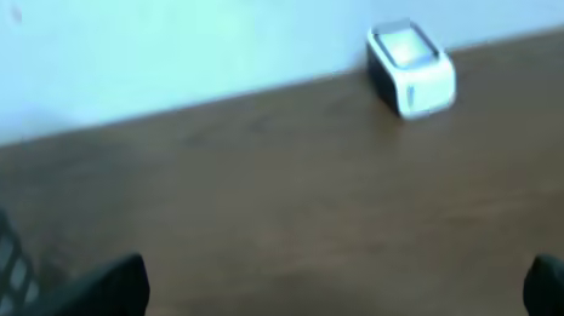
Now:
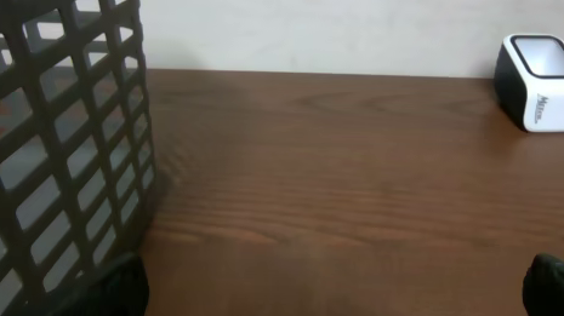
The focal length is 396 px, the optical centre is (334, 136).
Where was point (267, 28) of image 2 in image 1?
[133, 70]
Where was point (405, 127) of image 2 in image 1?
[295, 143]
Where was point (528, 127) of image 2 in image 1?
[404, 117]
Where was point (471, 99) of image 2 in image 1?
[352, 94]
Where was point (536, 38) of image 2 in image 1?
[395, 29]
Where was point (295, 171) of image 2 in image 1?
[195, 223]
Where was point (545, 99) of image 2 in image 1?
[412, 89]
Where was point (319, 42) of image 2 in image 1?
[193, 72]
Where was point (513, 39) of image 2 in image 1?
[376, 34]
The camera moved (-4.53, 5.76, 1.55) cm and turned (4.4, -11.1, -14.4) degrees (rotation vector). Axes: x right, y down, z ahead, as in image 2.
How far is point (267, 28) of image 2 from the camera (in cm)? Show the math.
In image 1: (133, 70)
Lens distortion: small
Without the rotation = (133, 70) rotated by (-4.4, 11.1, 14.4) degrees = (240, 69)
Disparity in y = 69 − 28 = 41 px
Pixels from centre = 69 − 136 = -67 px
Depth = (focal length × move down − pixels from centre × move ahead) ÷ disparity = (396 × 5.76 − (-67) × 1.55) ÷ 41 = (2280.96 − (-103.85)) ÷ 41 = 2384.81 ÷ 41 = 58.2 cm
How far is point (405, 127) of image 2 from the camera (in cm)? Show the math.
In image 1: (295, 143)
Lens distortion: small
Without the rotation = (295, 143) rotated by (-4.4, 11.1, 14.4) degrees = (367, 173)
Disparity in y = 173 − 127 = 46 px
Pixels from centre = 173 − 136 = 37 px
Depth = (focal length × move down − pixels from centre × move ahead) ÷ disparity = (396 × 5.76 − 37 × 1.55) ÷ 46 = (2280.96 − 57.35) ÷ 46 = 2223.61 ÷ 46 = 48.3 cm
